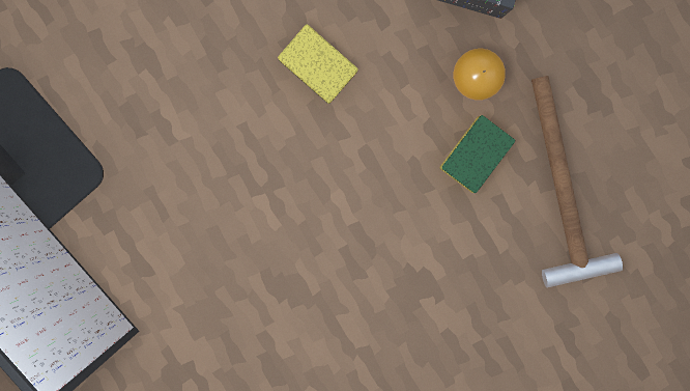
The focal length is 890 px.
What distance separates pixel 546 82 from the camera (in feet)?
4.186

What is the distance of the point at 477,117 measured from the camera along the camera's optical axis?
50.90 inches

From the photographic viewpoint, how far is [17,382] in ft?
2.526

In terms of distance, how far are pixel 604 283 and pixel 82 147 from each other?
78.7cm

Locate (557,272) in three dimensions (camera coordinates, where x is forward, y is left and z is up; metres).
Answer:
(1.285, -0.306, -0.110)

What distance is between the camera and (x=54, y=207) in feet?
4.193

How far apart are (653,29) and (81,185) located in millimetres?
858

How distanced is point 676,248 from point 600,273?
0.124 meters

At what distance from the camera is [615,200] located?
1308 millimetres

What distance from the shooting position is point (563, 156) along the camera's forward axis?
50.40 inches

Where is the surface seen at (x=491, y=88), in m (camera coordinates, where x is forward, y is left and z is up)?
(1.241, -0.203, 0.148)

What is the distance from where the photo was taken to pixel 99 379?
129.7 cm

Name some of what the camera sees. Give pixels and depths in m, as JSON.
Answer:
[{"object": "sponge", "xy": [317, 63], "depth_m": 1.264}, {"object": "hammer", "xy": [567, 200], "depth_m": 1.281}]

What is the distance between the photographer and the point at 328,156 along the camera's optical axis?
129.6 cm
